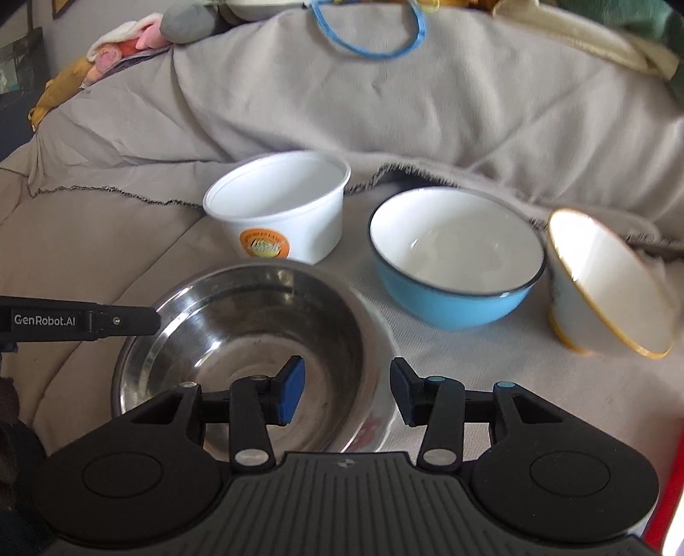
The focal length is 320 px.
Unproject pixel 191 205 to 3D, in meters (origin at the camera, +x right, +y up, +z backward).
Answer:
(-0.240, 0.129, -0.441)

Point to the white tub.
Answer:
[282, 210]

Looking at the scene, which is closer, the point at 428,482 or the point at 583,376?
the point at 428,482

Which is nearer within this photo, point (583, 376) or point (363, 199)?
point (583, 376)

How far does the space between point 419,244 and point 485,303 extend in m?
0.11

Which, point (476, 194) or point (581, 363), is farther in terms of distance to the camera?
point (476, 194)

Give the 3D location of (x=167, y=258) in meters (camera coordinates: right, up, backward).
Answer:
(-0.226, 0.038, -0.355)

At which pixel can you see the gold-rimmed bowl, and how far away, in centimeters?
(611, 282), 22.4 centimeters

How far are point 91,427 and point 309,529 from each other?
27.7 cm

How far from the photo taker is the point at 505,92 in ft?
1.06

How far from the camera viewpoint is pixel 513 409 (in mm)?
68

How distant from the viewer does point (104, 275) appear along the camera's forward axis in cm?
33.9

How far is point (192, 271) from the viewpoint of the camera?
320 mm

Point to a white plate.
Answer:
[381,419]

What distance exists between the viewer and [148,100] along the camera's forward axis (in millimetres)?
503

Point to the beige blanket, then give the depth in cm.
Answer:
(107, 240), 39.5 cm

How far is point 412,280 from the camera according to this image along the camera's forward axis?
193 millimetres

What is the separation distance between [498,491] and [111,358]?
32.9 cm

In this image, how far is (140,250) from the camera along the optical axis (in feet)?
1.23

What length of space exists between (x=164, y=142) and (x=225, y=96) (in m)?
0.23

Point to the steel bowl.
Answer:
(257, 355)

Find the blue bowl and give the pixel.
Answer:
[458, 261]

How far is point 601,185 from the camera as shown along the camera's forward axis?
0.34 m
